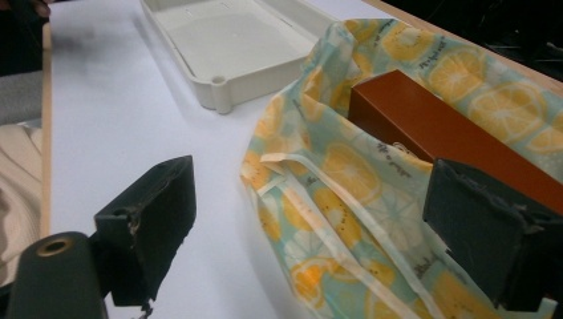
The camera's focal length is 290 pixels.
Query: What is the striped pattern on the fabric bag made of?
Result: It isn't striped; it has a citrus fruit print.
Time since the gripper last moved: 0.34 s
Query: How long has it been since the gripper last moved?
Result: It has been 0.34 s since the gripper last moved.
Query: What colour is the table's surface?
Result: White.
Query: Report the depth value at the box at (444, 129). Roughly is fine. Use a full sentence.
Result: The box at (444, 129) is at a depth of 20 cm.
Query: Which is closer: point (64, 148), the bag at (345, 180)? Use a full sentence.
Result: Of point (64, 148) and the bag at (345, 180), the lower depth value goes to the bag at (345, 180).
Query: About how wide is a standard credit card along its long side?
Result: A standard credit card is about 8.6 centimetres along its long side.
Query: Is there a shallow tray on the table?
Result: Yes, there is a shallow tray on the table.
